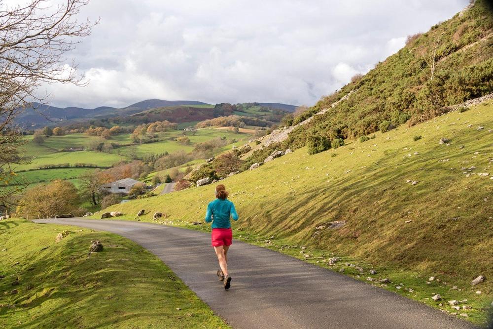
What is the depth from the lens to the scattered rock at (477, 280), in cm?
748.4
